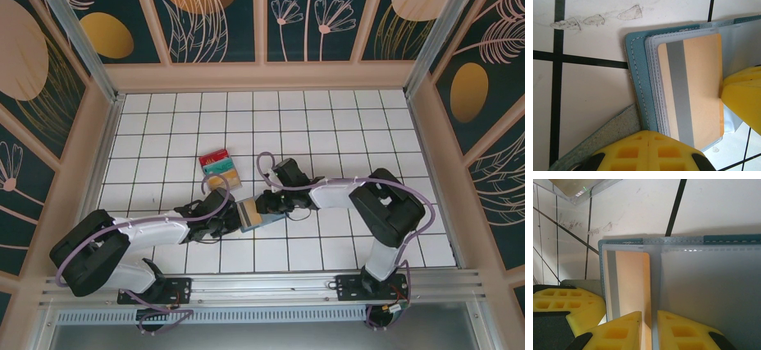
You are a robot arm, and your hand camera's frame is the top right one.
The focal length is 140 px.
(1) Would lining up on the tan card at 700,78 mean heading right? True or false?
Solution: True
(2) Along the approach axis, how far is the tan card at 700,78 ahead of the jaws? Roughly is fine. Tell me briefly.
Solution: 22 millimetres along the approach axis.
